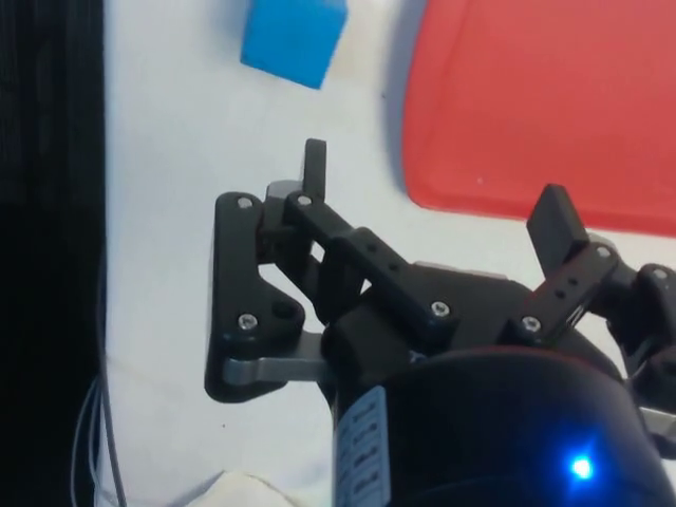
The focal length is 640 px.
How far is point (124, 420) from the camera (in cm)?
67.2
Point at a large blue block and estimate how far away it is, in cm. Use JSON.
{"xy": [292, 36], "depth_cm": 36.2}
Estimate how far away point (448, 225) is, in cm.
52.2
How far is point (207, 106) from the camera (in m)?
0.445
